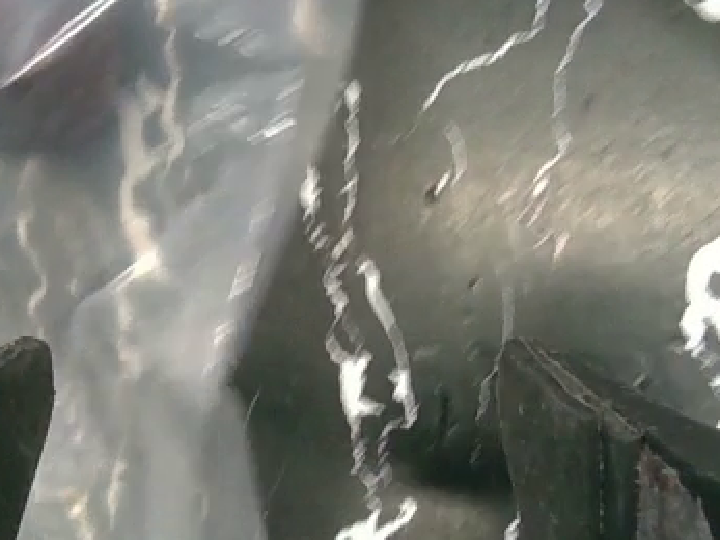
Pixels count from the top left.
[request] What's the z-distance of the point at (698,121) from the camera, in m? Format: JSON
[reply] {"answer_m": 0.195}
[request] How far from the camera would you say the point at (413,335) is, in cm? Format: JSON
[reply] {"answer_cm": 21.0}
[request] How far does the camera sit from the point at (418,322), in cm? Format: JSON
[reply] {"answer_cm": 21.0}
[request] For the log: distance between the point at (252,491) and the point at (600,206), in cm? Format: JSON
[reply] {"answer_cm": 11.7}
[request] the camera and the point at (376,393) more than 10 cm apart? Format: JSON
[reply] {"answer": true}
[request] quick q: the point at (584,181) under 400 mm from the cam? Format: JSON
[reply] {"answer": true}
